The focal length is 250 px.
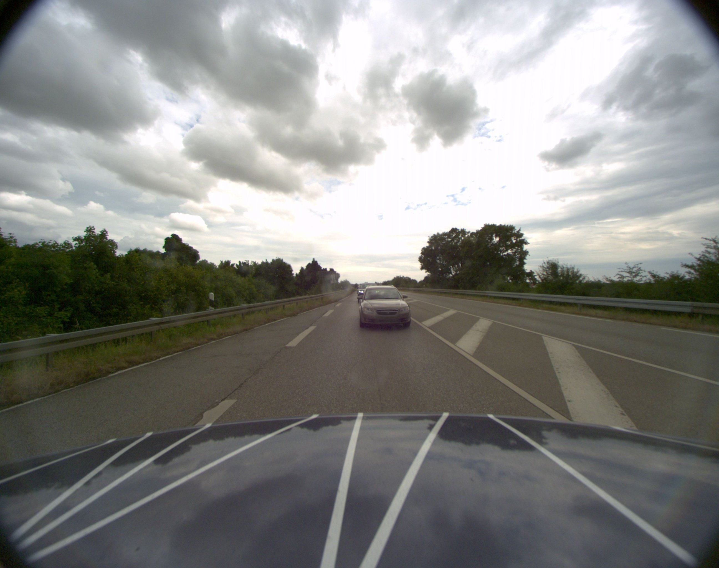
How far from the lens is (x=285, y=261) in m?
57.0

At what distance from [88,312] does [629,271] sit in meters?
27.7

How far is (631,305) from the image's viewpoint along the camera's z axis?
9056 millimetres

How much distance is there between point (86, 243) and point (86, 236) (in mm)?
596

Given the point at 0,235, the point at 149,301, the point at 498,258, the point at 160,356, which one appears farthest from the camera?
the point at 498,258

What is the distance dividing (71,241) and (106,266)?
1.83 meters

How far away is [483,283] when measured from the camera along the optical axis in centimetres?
2858

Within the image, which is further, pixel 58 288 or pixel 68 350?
pixel 58 288

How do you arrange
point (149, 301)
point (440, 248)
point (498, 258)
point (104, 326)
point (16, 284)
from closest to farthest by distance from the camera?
point (16, 284) < point (104, 326) < point (149, 301) < point (498, 258) < point (440, 248)

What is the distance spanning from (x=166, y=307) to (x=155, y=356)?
1226 centimetres

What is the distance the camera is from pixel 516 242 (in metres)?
27.6

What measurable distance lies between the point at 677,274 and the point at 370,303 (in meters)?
11.6

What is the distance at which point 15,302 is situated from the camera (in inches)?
390

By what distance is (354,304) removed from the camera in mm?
20112

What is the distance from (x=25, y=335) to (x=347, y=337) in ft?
43.0

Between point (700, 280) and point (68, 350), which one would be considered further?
point (700, 280)

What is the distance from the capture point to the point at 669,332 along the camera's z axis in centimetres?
738

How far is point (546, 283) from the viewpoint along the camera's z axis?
1535 cm

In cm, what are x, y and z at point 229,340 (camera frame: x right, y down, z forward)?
(-405, 165, 779)

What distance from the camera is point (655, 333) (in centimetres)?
727

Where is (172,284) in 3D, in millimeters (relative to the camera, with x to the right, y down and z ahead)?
(-13300, -132, 17836)

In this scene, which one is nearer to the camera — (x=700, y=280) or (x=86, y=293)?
(x=700, y=280)

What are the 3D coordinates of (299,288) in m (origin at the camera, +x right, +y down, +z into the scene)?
(-15.42, 0.36, 63.82)
